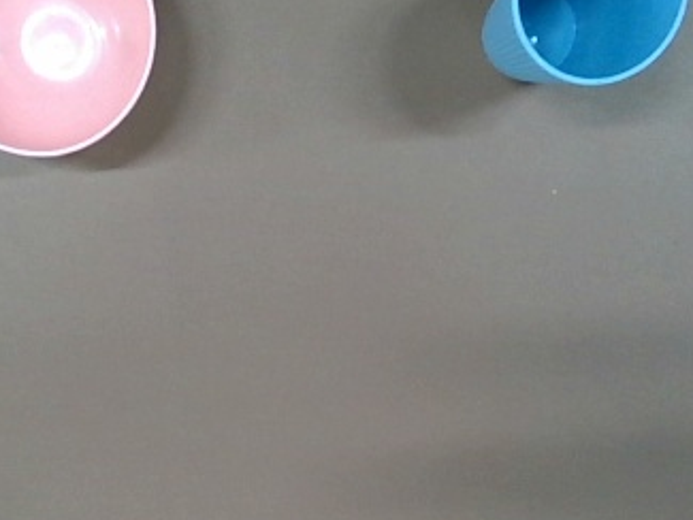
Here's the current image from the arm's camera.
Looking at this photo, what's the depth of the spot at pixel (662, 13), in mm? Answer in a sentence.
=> The spot at pixel (662, 13) lies at roughly 453 mm from the camera.
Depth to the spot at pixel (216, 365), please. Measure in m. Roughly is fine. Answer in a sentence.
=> The depth of the spot at pixel (216, 365) is 0.53 m.
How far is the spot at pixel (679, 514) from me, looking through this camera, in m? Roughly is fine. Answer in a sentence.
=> Seen from the camera, the spot at pixel (679, 514) lies at a depth of 0.57 m.
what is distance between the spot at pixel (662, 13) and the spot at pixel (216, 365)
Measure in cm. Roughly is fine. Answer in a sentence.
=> Measured in 3D, the distance from the spot at pixel (662, 13) to the spot at pixel (216, 365) is 32 cm.
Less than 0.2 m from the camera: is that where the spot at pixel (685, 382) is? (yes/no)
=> No.
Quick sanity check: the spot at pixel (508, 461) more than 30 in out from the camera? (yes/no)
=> No.
